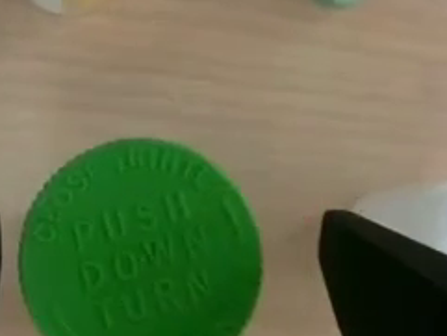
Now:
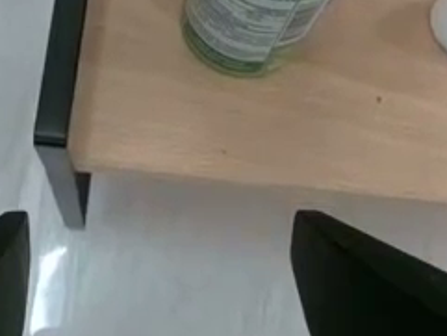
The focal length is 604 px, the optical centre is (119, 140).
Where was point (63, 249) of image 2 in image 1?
out of view
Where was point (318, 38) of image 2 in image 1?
hidden
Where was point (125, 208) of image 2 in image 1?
out of view
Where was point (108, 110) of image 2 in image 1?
out of view
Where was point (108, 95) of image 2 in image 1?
out of view
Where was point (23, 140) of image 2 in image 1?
out of view
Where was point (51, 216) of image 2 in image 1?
out of view
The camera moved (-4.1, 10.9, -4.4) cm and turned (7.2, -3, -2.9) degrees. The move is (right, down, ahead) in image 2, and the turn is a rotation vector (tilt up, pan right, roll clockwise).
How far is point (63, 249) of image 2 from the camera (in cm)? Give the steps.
Same point in image 1: out of view, so can't triangulate
Depth by eye ≈ 35.8 cm
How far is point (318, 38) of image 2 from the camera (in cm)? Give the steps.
Same point in image 1: hidden, so can't triangulate
Depth by eye ≈ 23.3 cm
